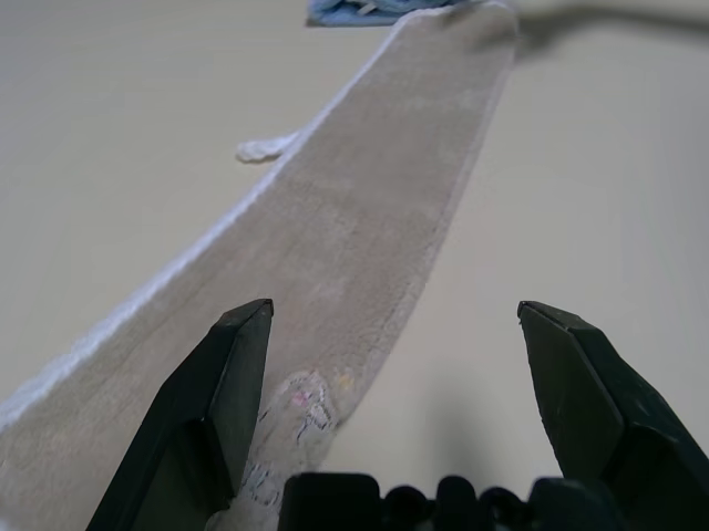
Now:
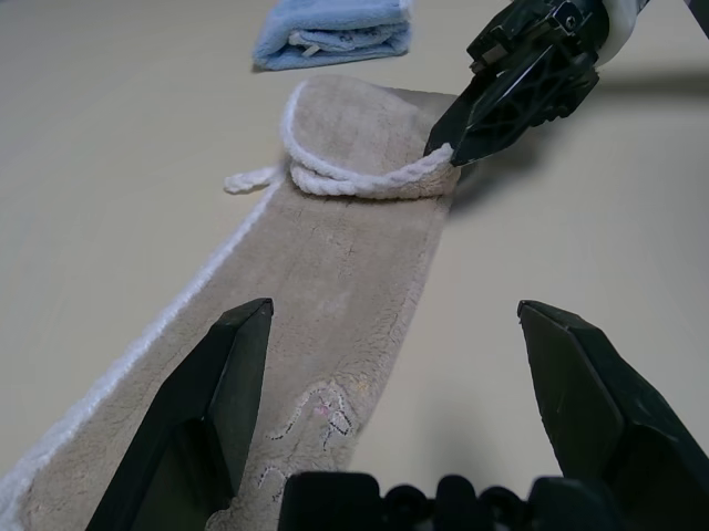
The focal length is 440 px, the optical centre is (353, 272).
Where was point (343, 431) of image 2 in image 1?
[321, 425]
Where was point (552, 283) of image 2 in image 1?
[565, 293]
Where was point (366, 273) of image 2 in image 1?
[367, 260]
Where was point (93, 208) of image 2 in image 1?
[101, 161]
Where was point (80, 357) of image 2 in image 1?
[66, 314]
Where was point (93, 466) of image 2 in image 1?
[62, 428]
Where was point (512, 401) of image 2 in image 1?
[503, 415]
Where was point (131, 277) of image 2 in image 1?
[128, 237]
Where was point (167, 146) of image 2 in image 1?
[184, 105]
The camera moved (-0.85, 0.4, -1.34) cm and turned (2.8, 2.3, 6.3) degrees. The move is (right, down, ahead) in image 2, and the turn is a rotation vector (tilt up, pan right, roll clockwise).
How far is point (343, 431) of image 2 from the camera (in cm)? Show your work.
Match in image 1: (321, 425)
Lens distortion: small
With the camera's turn undone = (321, 425) rotated by (-2.8, -2.3, -6.3) degrees = (321, 454)
Shift in y = 454 - 431 = 23 px
Pixels from centre = 454 - 272 = 182 px
Depth = (focal length × move down - pixels from centre × move ahead) / shift = (440 × 0.4 - 182 × (-1.34)) / 23 = (176 - (-243.88)) / 23 = 419.88 / 23 = 18.3 cm
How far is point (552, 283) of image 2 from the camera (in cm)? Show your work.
Match in image 1: (565, 293)
Lens distortion: small
With the camera's turn undone = (565, 293) rotated by (-2.8, -2.3, -6.3) degrees = (546, 292)
Shift in y = 292 - 283 = 9 px, too small to triangulate
Estimated depth ≈ 22.5 cm
